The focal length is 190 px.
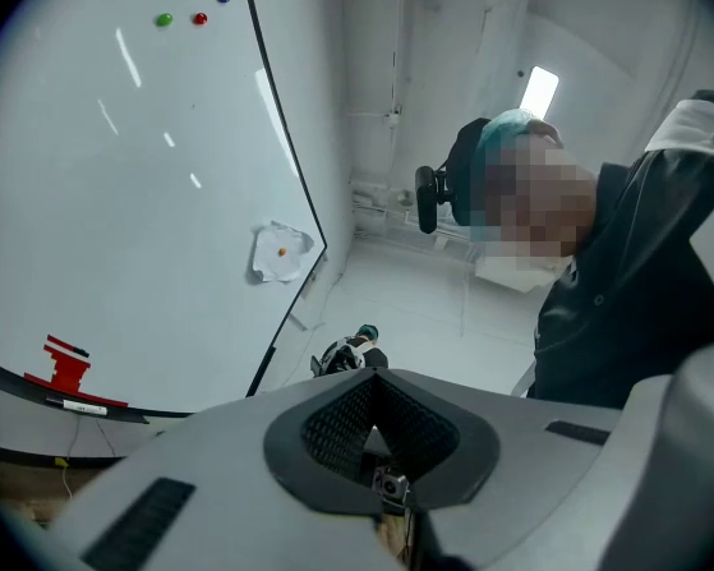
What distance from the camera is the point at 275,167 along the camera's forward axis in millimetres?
548

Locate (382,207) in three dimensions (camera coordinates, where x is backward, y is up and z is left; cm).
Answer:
(-237.1, 101.3, -32.4)

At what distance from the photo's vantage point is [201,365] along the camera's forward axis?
0.492 metres

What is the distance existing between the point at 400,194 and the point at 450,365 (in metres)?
2.033

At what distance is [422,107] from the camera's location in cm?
124.4

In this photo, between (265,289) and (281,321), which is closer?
(265,289)

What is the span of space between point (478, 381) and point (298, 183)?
2.556 metres

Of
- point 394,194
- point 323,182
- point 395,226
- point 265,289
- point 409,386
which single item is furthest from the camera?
point 395,226

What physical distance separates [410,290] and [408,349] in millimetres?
790

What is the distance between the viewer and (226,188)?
427 mm

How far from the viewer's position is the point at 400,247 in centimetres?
289.1

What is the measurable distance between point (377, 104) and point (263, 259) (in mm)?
1711

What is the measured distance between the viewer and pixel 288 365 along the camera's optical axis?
6.689 feet

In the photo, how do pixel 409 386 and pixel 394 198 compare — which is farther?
pixel 394 198

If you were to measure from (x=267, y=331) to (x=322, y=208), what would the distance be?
1369 millimetres

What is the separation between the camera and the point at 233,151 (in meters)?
0.396

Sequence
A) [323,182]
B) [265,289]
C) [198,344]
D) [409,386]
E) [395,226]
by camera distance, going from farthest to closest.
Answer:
1. [395,226]
2. [323,182]
3. [265,289]
4. [198,344]
5. [409,386]

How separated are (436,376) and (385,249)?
6.246ft

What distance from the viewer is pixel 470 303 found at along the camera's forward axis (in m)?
2.389

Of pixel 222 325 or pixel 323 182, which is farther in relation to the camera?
pixel 323 182

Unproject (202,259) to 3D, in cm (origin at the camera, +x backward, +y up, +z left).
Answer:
(-43.1, 6.0, 40.1)

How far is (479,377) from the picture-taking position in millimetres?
1927

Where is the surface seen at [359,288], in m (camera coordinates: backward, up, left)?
(-2.628, -0.036, -0.033)
